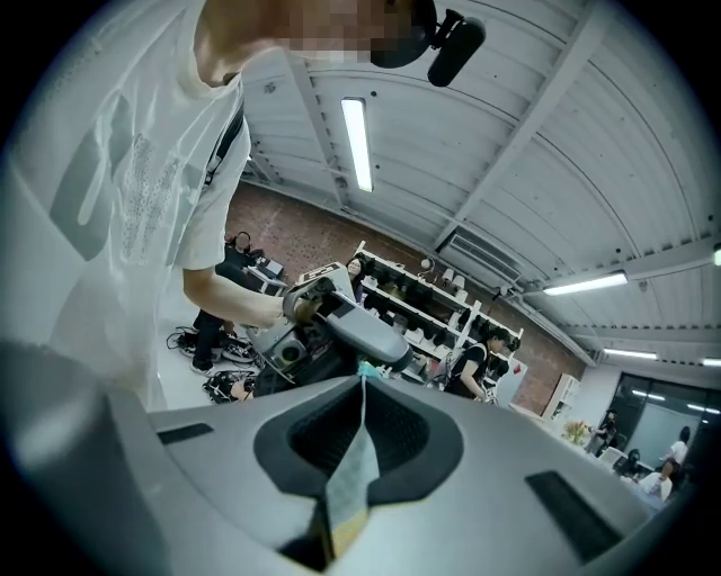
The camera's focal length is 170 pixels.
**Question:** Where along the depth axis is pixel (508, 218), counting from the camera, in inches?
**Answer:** about 63.9 inches

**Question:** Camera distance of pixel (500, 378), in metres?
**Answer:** about 2.133 metres

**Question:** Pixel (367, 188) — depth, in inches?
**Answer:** about 80.3 inches

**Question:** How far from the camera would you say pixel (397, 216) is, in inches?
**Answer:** about 119.4 inches

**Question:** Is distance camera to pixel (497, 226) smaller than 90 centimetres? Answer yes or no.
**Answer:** no

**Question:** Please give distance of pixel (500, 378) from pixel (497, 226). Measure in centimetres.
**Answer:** about 232.2 centimetres

